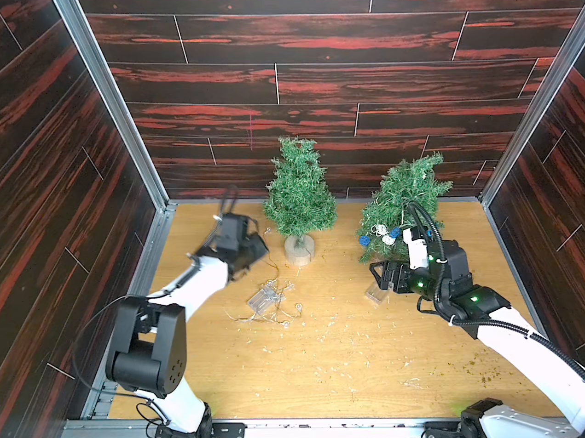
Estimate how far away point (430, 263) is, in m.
0.622
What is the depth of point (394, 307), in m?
0.960
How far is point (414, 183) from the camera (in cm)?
80.3
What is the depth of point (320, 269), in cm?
105.2
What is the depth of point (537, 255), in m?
1.006
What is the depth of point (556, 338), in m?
0.908
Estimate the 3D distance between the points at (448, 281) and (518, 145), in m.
0.701
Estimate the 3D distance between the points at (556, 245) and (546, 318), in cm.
21.6
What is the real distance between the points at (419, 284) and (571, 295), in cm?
47.1
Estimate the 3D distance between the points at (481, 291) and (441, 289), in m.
0.073
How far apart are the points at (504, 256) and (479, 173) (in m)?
0.292
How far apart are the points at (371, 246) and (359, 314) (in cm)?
19.5
